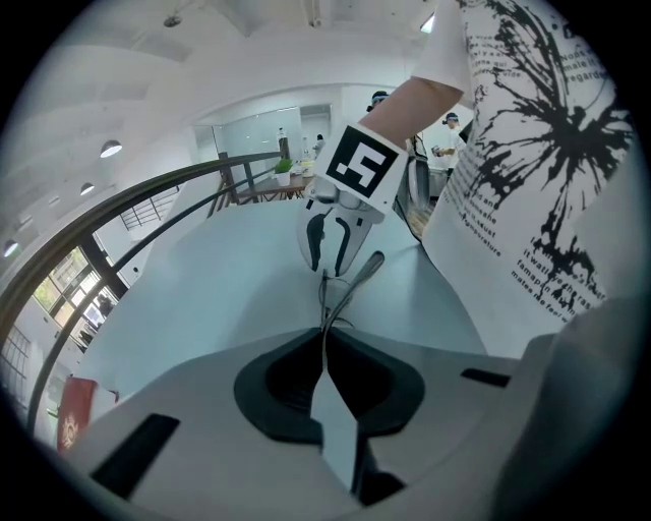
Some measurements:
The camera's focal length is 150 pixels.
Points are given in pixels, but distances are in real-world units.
1. Please give distance of the point at (355, 294) from the point at (195, 158). Use a full sentence.
The direct distance between the point at (355, 294) and the point at (195, 158) works out to 508.7 cm.
2. What's the z-distance of the point at (369, 313) from the camera? Use a full sentence.
The estimated depth of the point at (369, 313) from the camera is 21.0 cm.
3. The point at (192, 303) vs the point at (195, 158), which is nearer the lens? Use a full sentence.
Between the point at (195, 158) and the point at (192, 303), the nearer to the camera turns out to be the point at (192, 303).
4. Which lies at the greater depth: the point at (355, 294) or the point at (246, 229)? Use a full sentence.
When the point at (355, 294) and the point at (246, 229) are compared by camera distance, the farther is the point at (246, 229).
5. What's the as-the-crow-flies distance from the point at (192, 303) to the point at (246, 229)? Use a full sentence.
distance from the point at (192, 303) to the point at (246, 229) is roughly 29.5 cm
